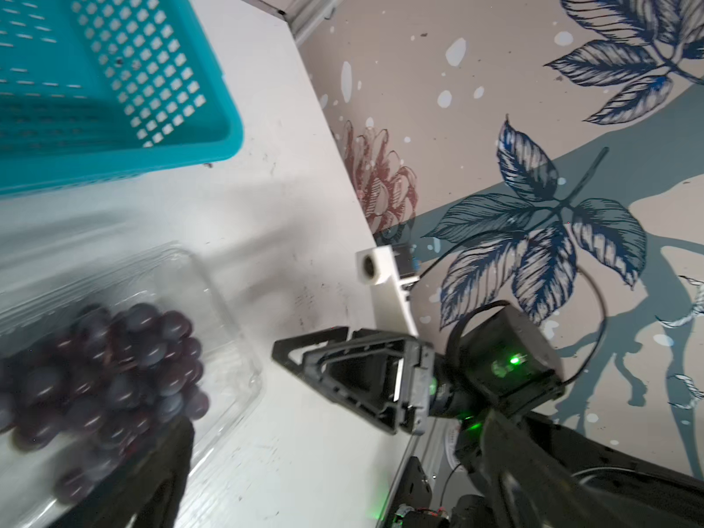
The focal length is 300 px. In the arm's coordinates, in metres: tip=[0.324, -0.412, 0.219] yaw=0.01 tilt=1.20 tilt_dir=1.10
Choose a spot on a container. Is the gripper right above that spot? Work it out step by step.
Container: at (9, 482)
Spot straight below the gripper: (116, 429)
Error right in the picture ≈ -0.045 m
Error up in the picture ≈ -0.026 m
Picture right, in the arm's axes = (cos(yaw), sin(yaw)) = (cos(0.01), sin(0.01)) = (1.000, 0.010)
Picture up, in the arm's axes = (-sin(yaw), cos(yaw)) = (-0.010, 1.000)
Move = error right * picture right + error up * picture up = -0.045 * (1.000, 0.010) + (-0.026) * (-0.010, 1.000) = (-0.045, -0.026) m
New position = tip + move = (0.324, -0.412) + (-0.045, -0.026) = (0.279, -0.438) m
Length of the move = sqrt((-0.045)^2 + (-0.026)^2) = 0.052 m
Lined up (within 0.02 m)? 0.052 >= 0.02, so no
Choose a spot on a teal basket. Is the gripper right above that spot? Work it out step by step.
Teal basket: at (65, 92)
Spot straight below the gripper: (116, 429)
Error right in the picture ≈ -0.108 m
Error up in the picture ≈ 0.224 m
Picture right, in the arm's axes = (cos(yaw), sin(yaw)) = (cos(0.01), sin(0.01)) = (1.000, 0.010)
Picture up, in the arm's axes = (-sin(yaw), cos(yaw)) = (-0.010, 1.000)
Move = error right * picture right + error up * picture up = -0.108 * (1.000, 0.010) + 0.224 * (-0.010, 1.000) = (-0.110, 0.223) m
New position = tip + move = (0.324, -0.412) + (-0.110, 0.223) = (0.214, -0.189) m
Length of the move = sqrt((-0.110)^2 + 0.223^2) = 0.249 m
Lined up (within 0.02 m)? 0.249 >= 0.02, so no
